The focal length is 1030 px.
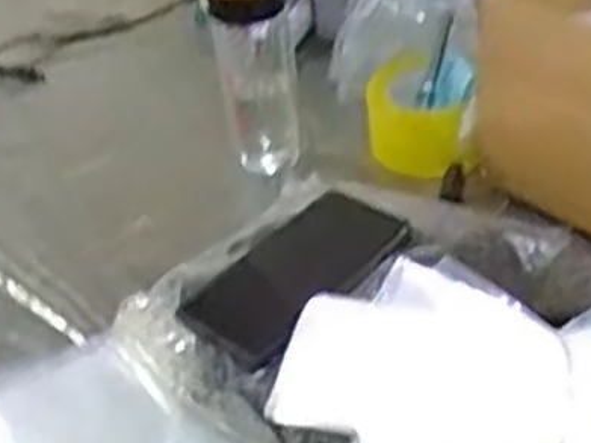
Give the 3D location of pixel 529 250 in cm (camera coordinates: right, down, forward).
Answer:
(17.3, 2.1, 76.2)

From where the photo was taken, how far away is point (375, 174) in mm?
931

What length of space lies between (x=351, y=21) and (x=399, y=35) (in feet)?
0.161

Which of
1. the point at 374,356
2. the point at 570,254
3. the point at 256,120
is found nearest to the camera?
the point at 374,356

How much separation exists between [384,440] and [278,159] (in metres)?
0.447

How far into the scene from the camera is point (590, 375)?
58.0 centimetres

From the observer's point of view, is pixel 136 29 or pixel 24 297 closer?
pixel 24 297

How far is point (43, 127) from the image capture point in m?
1.188

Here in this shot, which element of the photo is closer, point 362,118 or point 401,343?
point 401,343

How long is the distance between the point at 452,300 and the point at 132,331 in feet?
0.776

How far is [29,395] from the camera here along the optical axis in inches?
27.22

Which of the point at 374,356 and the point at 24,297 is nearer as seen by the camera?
the point at 374,356

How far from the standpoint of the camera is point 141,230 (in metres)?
0.903

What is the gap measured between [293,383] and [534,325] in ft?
0.459

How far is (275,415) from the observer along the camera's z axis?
582 millimetres

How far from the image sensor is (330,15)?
117.1cm

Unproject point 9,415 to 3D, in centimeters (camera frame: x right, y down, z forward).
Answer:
(-18.9, 12.8, 68.1)

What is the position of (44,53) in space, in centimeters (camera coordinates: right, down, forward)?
(-29.8, -19.9, 121.9)

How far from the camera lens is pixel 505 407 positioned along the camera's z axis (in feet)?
1.902

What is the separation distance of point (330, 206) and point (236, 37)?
0.721 feet

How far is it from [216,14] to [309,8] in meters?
0.325

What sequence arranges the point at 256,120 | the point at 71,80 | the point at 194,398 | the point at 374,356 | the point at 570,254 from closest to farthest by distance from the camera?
the point at 374,356
the point at 194,398
the point at 570,254
the point at 256,120
the point at 71,80

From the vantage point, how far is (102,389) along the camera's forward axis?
0.688m
